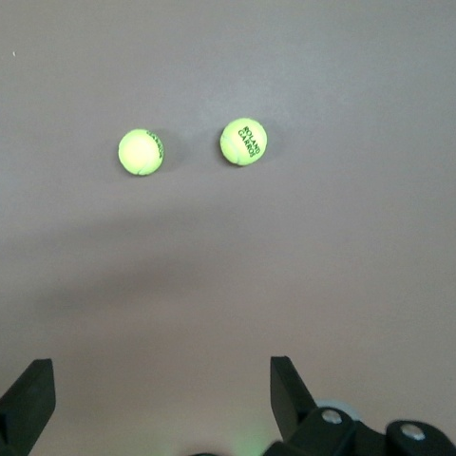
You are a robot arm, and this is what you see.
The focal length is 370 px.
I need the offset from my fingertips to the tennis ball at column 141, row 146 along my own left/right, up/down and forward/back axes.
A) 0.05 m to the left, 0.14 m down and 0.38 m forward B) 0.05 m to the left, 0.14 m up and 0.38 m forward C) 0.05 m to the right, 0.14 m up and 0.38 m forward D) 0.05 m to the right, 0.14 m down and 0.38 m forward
B) 0.05 m to the left, 0.14 m up and 0.38 m forward
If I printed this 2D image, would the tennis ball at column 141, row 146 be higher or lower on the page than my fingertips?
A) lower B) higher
B) higher
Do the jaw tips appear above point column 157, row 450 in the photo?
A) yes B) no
A) yes
